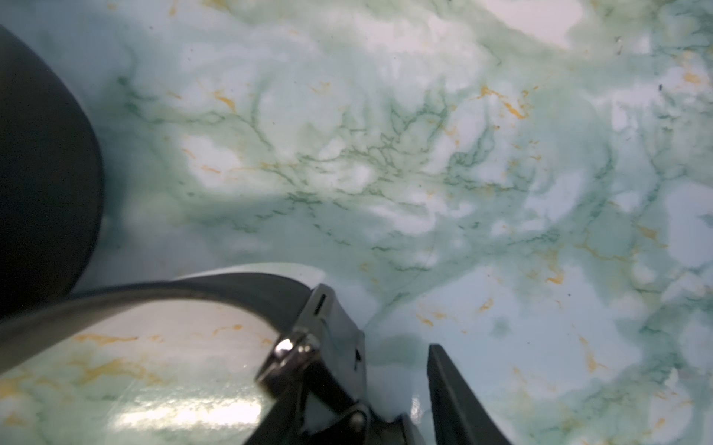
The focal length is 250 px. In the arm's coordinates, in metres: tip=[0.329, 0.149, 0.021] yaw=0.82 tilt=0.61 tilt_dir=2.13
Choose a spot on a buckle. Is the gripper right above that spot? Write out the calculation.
Buckle: at (308, 358)
Spot straight below the gripper: (367, 350)
Error right in the picture ≈ -0.022 m
Error up in the picture ≈ 0.014 m, after correcting for the viewing angle (in raw pixels, the point is below the landing spot)
Picture right, in the arm's axes = (cos(yaw), sin(yaw)) = (cos(0.82), sin(0.82)) = (0.682, 0.731)
Picture up, in the arm's axes = (-sin(yaw), cos(yaw)) = (-0.731, 0.682)
Move = error right * picture right + error up * picture up = -0.022 * (0.682, 0.731) + 0.014 * (-0.731, 0.682) = (-0.025, -0.007) m
Target = tip + move = (0.329, 0.149) + (-0.025, -0.007) = (0.304, 0.142) m
Length of the move = sqrt((-0.025)^2 + (-0.007)^2) = 0.026 m
Lined up (within 0.02 m)? 0.026 >= 0.02, so no
